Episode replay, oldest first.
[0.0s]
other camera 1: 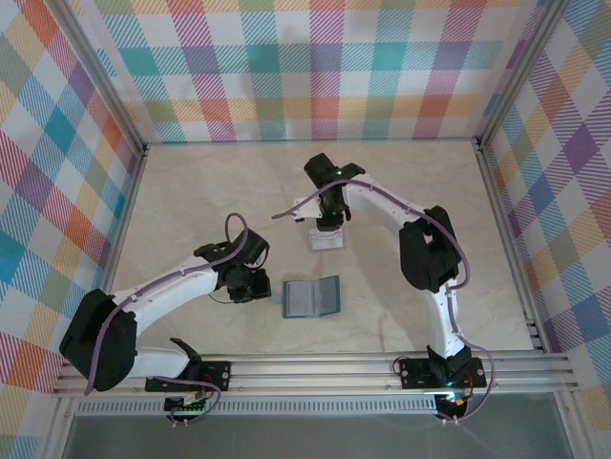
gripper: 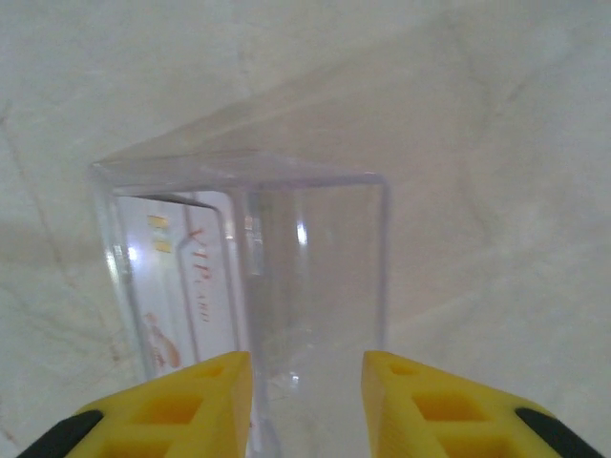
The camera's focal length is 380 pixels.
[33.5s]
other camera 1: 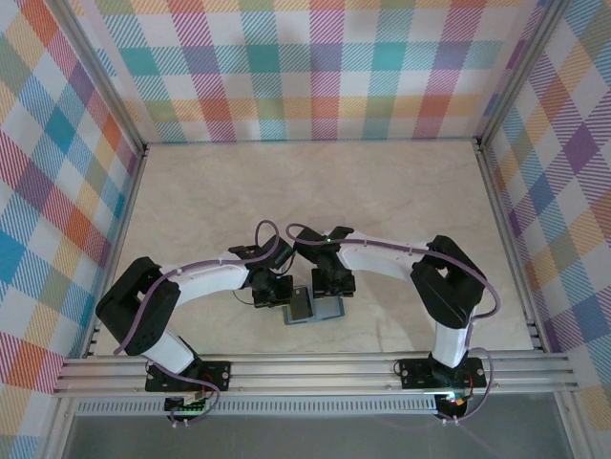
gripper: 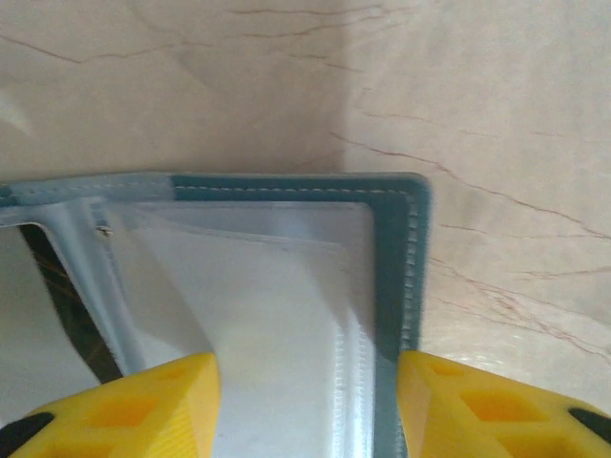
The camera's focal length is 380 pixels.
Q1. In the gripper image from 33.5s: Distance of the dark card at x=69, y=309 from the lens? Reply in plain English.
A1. The z-distance from the camera to the dark card at x=69, y=309 is 10.4 centimetres.

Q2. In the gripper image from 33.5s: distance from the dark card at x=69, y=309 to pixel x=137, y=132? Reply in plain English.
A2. The straight-line distance between the dark card at x=69, y=309 and pixel x=137, y=132 is 5.5 centimetres.

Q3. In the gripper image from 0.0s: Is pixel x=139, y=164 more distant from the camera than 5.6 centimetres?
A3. Yep.

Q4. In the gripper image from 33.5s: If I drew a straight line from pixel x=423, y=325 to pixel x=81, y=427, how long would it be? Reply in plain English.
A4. The 3D distance between pixel x=423, y=325 and pixel x=81, y=427 comes to 9.0 centimetres.

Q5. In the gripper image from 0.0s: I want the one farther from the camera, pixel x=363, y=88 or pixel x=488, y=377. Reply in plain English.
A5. Comparing pixel x=488, y=377 and pixel x=363, y=88, the more distant object is pixel x=488, y=377.

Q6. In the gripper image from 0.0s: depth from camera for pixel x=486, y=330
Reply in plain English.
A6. Pixel x=486, y=330 lies at roughly 19.5 centimetres from the camera.

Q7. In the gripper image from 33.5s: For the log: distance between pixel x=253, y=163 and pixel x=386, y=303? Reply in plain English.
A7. The actual distance between pixel x=253, y=163 and pixel x=386, y=303 is close to 5.3 centimetres.

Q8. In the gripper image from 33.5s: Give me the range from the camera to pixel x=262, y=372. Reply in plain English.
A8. Measured from the camera, pixel x=262, y=372 is 11.6 centimetres away.

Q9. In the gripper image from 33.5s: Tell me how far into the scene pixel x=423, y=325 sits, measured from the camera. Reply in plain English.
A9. Pixel x=423, y=325 appears at a camera distance of 11.3 centimetres.

